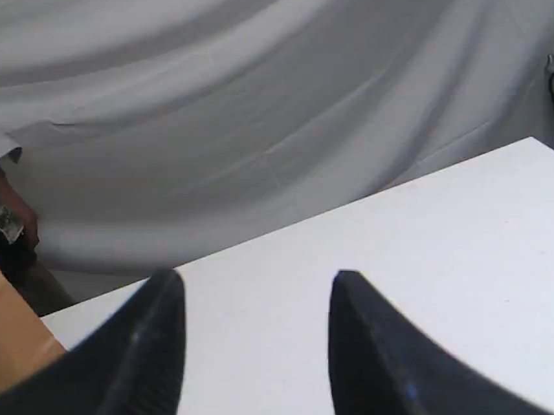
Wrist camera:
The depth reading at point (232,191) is 856 mm.
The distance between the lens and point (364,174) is 880 mm.
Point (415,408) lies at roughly 69 mm from the camera.
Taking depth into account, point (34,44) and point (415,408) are 768 mm apart.
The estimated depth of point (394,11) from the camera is 809 mm.
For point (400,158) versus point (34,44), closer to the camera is point (34,44).
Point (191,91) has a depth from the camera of 774 mm.
